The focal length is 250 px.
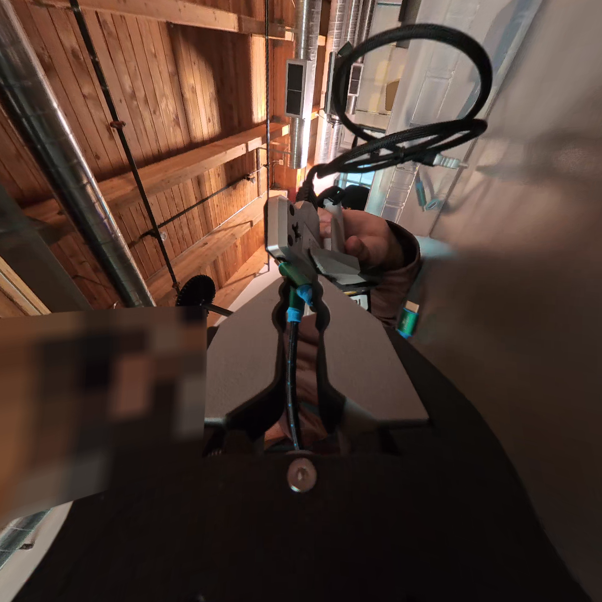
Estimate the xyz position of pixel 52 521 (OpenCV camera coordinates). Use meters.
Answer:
(-2.420, 2.146, 2.457)

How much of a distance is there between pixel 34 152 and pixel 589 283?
2.271 m

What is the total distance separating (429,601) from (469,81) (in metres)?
0.398

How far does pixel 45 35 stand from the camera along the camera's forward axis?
70.60 inches

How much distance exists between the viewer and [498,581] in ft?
0.124

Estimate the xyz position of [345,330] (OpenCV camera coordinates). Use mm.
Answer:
(16, 11, 93)

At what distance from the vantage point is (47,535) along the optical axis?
93.87 inches

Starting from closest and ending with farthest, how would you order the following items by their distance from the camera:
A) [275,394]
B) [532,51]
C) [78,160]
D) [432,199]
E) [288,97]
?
[275,394], [532,51], [432,199], [78,160], [288,97]

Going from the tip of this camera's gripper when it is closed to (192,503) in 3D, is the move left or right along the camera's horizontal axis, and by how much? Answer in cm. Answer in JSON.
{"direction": "left", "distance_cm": 1.9}

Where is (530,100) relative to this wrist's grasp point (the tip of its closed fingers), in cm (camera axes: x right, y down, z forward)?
(16.5, -13.0, 2.9)

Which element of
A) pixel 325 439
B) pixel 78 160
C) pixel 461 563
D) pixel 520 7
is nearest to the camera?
pixel 461 563

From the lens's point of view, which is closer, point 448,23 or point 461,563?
point 461,563

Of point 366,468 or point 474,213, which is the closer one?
point 366,468

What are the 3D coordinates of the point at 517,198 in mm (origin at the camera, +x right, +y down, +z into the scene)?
(130, -62, 152)

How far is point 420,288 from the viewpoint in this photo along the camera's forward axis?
323mm

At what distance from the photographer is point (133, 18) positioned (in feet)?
7.399

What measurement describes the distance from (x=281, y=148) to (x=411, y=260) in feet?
18.027

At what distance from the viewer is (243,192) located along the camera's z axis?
472.9 centimetres

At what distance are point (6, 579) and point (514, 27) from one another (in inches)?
168.38

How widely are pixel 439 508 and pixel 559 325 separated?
0.286 ft

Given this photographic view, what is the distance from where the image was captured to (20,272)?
1477 mm

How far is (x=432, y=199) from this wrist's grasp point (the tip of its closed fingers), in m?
0.301

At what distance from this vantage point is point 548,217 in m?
0.117

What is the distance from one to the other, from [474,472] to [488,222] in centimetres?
18.8

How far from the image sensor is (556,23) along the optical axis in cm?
18.1

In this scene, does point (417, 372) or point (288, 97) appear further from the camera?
point (288, 97)

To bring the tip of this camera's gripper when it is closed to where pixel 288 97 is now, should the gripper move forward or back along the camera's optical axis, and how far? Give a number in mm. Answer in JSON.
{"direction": "forward", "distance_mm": 3853}
